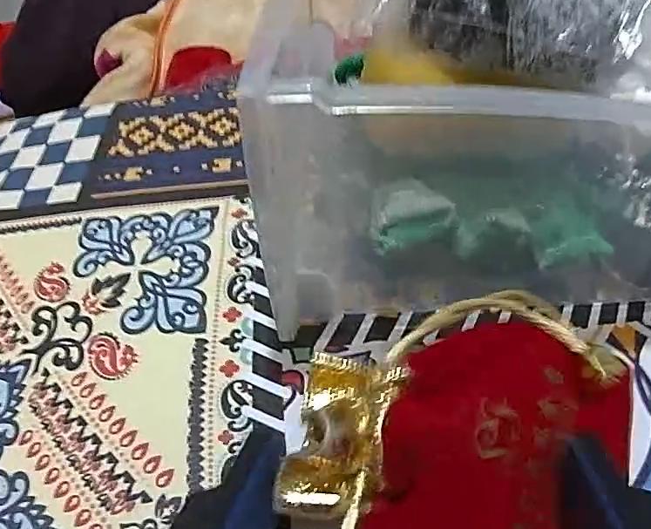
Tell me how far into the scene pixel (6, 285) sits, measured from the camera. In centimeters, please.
16.7 cm
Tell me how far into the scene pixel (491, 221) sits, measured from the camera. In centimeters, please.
11.8 cm
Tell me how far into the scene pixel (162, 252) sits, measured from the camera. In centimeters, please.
17.2 cm
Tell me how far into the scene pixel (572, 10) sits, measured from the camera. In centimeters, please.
10.8 cm
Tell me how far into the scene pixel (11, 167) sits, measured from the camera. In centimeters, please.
21.0 cm
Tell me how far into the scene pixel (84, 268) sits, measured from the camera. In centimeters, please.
16.9 cm
